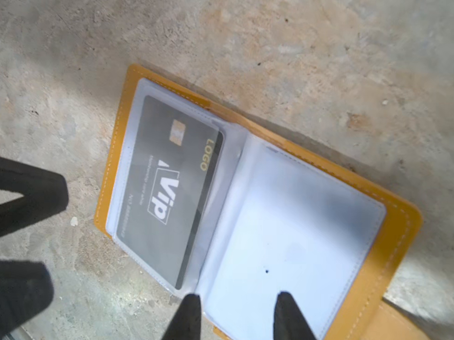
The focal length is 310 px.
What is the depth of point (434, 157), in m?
0.117
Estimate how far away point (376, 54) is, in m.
0.124
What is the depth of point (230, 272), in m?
0.162
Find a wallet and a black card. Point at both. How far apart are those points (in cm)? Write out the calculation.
Wallet: at (236, 215), depth ~ 15.8 cm
Black card: at (178, 144), depth ~ 17.2 cm
Difference in the image plane ~ 4.6 cm
Depth difference = 17.2 - 15.8 = 1.4 cm
Total distance = sqrt(difference in the image plane**2 + depth difference**2) = sqrt(4.6**2 + 1.4**2) = 4.8 cm
